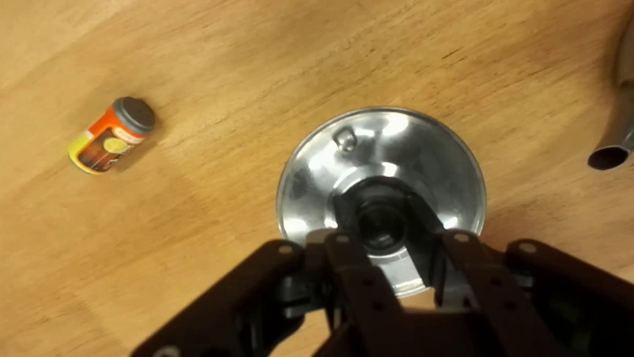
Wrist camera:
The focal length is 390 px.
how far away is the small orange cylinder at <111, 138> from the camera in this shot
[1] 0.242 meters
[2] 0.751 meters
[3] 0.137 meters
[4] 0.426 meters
1
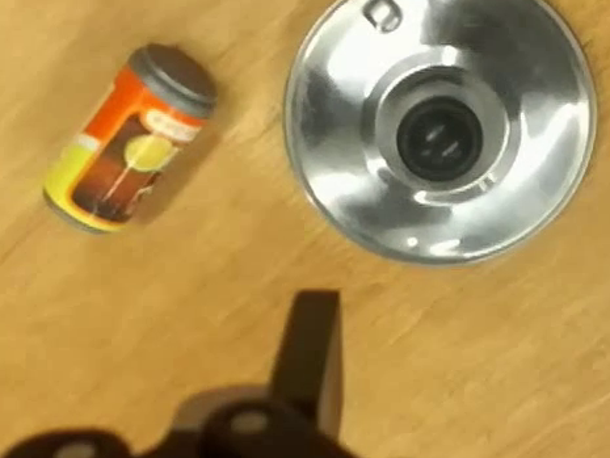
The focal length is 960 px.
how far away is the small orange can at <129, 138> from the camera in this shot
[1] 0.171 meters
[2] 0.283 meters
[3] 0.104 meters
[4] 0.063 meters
2
